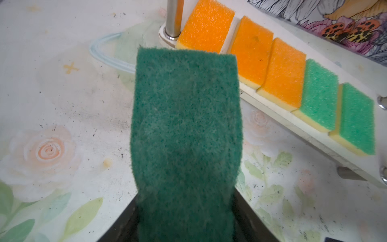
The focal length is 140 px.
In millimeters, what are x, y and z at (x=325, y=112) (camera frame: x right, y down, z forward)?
(234, -6, 232)

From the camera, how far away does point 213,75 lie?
0.299 feet

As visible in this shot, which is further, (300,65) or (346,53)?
(346,53)

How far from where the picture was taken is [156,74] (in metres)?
0.089

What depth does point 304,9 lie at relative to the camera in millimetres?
417

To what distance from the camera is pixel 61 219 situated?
0.610 feet

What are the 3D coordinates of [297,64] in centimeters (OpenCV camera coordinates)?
(19.8, -8.8, 24.7)

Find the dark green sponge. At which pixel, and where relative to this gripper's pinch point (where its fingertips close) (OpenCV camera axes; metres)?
(186, 125), offset (0.000, -0.046, -0.010)

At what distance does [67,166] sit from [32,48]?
207 mm

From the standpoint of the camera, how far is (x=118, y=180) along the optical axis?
213 mm

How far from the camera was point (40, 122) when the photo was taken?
0.210m

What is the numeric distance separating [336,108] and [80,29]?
0.494 metres

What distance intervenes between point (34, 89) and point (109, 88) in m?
0.109

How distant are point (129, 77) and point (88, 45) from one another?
0.097 metres

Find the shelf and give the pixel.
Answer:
(354, 165)

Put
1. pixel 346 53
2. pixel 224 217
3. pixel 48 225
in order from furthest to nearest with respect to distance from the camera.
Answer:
pixel 346 53 → pixel 48 225 → pixel 224 217

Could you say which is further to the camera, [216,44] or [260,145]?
[260,145]

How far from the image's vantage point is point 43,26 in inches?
9.87

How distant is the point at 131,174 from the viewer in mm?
219
